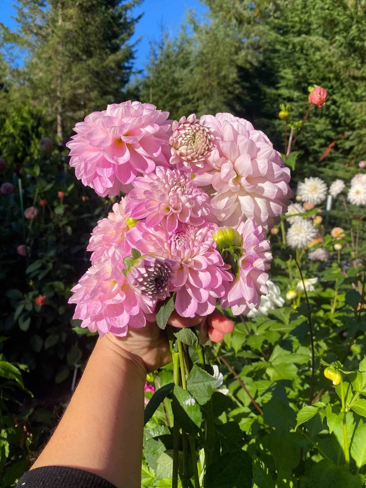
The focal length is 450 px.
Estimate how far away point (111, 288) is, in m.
0.469
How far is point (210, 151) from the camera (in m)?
0.471
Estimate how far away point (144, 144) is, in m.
0.496
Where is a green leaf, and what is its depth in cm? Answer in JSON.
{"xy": [186, 411], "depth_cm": 50.5}
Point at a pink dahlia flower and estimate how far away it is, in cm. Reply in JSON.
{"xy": [245, 174], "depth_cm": 47.4}
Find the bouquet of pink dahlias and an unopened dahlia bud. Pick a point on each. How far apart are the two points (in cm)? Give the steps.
Bouquet of pink dahlias: pixel (176, 214), depth ≈ 46.3 cm
Unopened dahlia bud: pixel (190, 143), depth ≈ 45.7 cm
Gap across the image ≈ 7.3 cm
Depth gap = 46.3 − 45.7 = 0.6 cm
Straight-line distance = √(gap across the image² + depth gap²) = √(7.3² + 0.6²) = 7.3 cm
